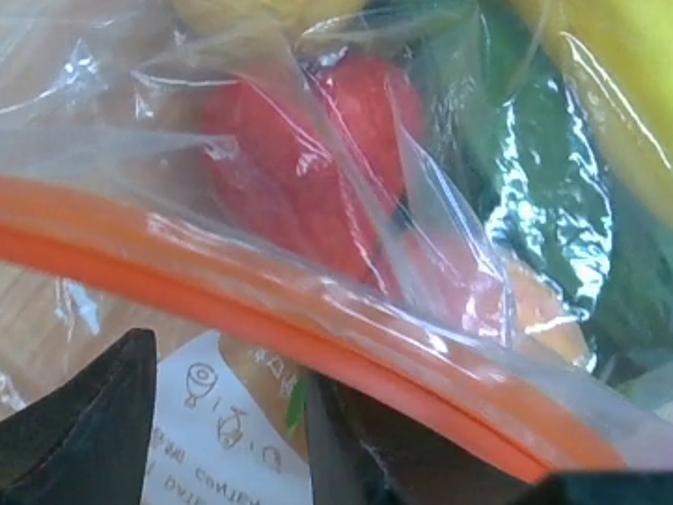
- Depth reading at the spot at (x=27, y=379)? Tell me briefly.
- It's 18.5 cm away.
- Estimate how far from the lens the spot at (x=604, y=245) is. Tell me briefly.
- The camera is 19.3 cm from the spot at (x=604, y=245).
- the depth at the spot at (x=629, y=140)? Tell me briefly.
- 19.1 cm from the camera.
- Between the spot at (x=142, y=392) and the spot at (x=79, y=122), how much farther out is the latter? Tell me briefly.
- 5.6 cm.
